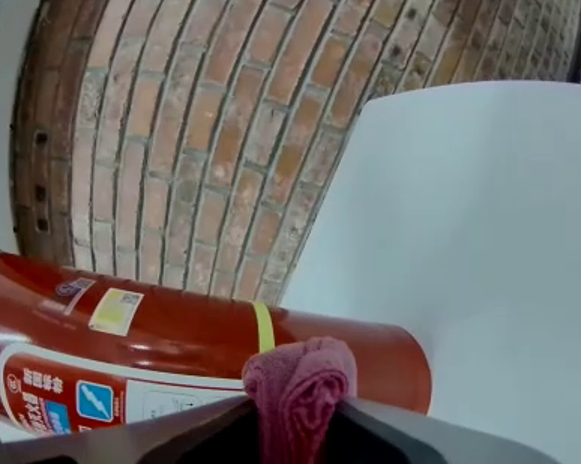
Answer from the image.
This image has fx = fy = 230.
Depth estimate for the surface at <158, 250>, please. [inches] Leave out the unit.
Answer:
18.7
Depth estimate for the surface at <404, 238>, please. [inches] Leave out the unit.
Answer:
9.4
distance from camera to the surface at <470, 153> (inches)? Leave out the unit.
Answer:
7.3
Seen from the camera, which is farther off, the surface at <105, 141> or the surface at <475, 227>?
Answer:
surface at <105, 141>
